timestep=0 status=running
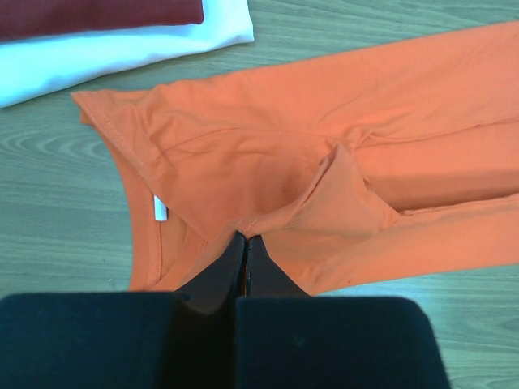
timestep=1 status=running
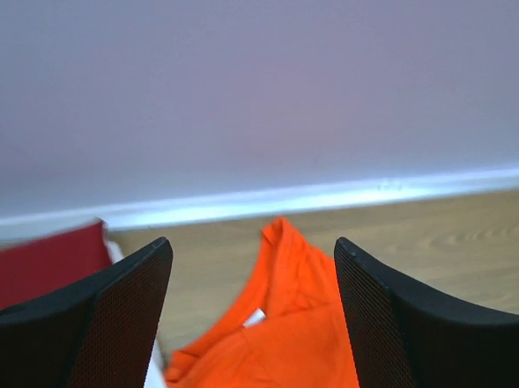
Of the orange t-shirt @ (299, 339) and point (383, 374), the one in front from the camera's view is point (383, 374).
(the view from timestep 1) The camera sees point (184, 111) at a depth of 295 millimeters.
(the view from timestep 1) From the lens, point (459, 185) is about 464 millimeters away.
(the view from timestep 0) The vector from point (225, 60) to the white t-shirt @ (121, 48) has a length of 91 millimeters.
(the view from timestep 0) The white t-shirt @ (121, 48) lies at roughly 268 millimeters from the camera.
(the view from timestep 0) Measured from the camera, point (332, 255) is 312 millimeters away.
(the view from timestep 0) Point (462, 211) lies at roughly 309 millimeters from the camera.
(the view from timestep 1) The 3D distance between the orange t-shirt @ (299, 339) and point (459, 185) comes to 303 millimeters.
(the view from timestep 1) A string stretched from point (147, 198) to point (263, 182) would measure 148 millimeters.
